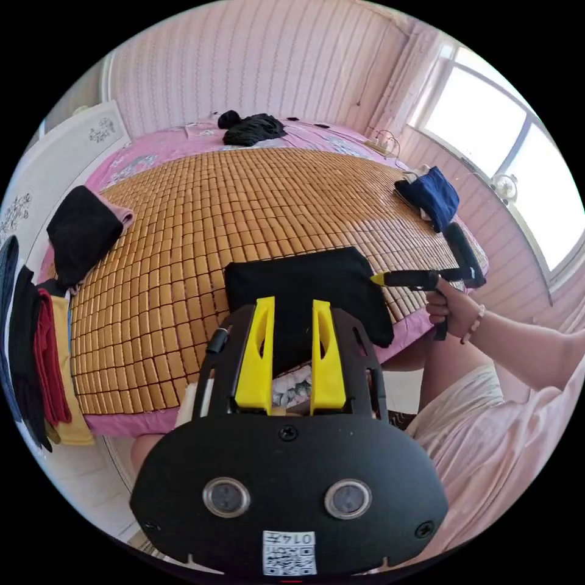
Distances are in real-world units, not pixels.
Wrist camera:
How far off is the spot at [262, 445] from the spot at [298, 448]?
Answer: 1.2 cm
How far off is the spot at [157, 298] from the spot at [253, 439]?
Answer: 33.5 cm
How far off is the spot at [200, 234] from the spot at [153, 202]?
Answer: 27.3 cm
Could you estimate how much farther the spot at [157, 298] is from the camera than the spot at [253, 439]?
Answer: 22.1 cm
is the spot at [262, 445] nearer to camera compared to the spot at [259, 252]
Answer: yes
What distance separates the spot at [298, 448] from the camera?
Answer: 4.1 cm
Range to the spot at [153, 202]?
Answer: 37.3 cm
